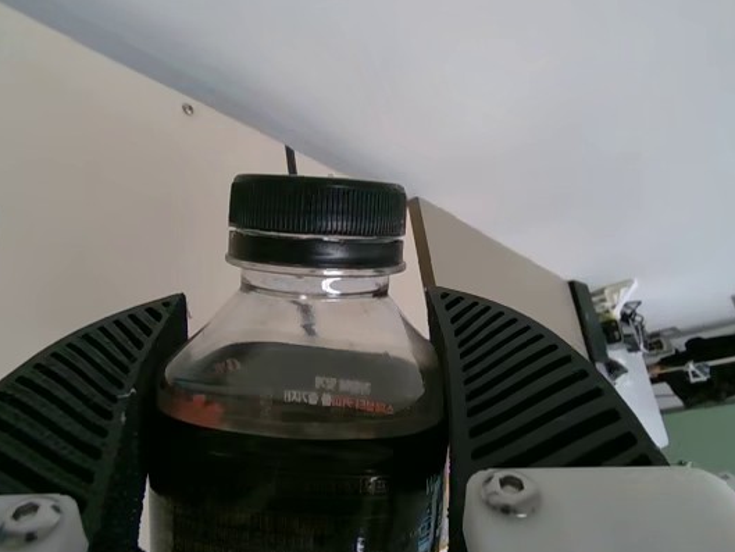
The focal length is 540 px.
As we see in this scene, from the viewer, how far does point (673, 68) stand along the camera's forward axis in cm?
64.0

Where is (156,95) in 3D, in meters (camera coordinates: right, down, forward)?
(-0.207, -0.177, 0.521)

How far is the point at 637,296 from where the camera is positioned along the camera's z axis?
141.3 cm

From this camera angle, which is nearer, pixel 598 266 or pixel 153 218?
pixel 153 218

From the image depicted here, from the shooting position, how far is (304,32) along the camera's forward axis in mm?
540

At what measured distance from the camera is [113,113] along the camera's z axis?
0.48 m

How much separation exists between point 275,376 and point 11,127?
0.43 meters

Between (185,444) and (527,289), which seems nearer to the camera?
(185,444)

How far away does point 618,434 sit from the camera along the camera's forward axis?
79 millimetres

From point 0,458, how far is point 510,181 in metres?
0.83

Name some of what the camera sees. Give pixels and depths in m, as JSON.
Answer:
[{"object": "black cap", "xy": [317, 207], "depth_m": 0.100}]

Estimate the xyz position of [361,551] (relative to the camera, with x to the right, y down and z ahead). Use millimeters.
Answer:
(-1, 45, 88)

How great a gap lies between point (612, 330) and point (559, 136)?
852mm

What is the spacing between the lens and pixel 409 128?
0.70 meters

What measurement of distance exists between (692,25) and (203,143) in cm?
53.3

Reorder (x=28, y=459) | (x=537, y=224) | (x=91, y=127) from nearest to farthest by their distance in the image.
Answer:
(x=28, y=459)
(x=91, y=127)
(x=537, y=224)

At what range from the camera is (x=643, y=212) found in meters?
0.97

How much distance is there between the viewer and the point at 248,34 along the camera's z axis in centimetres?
53.4
